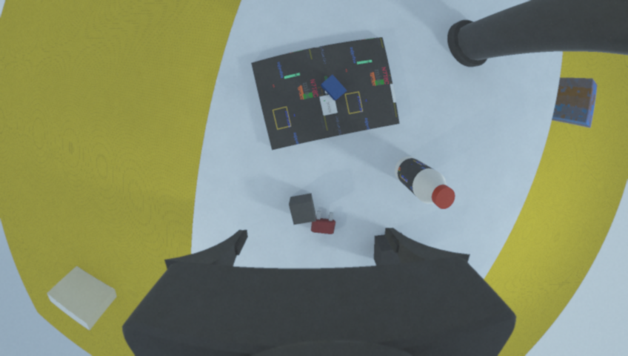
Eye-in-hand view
Operator: The bottle at (x=424, y=182) is how far from the cube at (x=302, y=208)? Roughly is fine.
Robot: ~19 cm
Operator: How far apart, point to point, are the plug at (x=323, y=224) and the book at (x=312, y=106)? Roughly is fine.
Robot: ~20 cm
Operator: Please tell me whether the bottle at (x=424, y=182) or the book at (x=312, y=106) is farther from the camera.
Robot: the book
Operator: Between the cube at (x=302, y=208) and the block at (x=333, y=87), which is at greater depth?
Robot: the cube
Operator: Is it more than 19 cm from the camera to the point at (x=338, y=130)? True or false?
Robot: true
Operator: Depth estimate for the plug at (x=323, y=224), please. Roughly is fine.
Robot: ~44 cm
Operator: Which one is more in the foreground, the point at (x=81, y=225) or the point at (x=73, y=142)?
Robot: the point at (x=73, y=142)
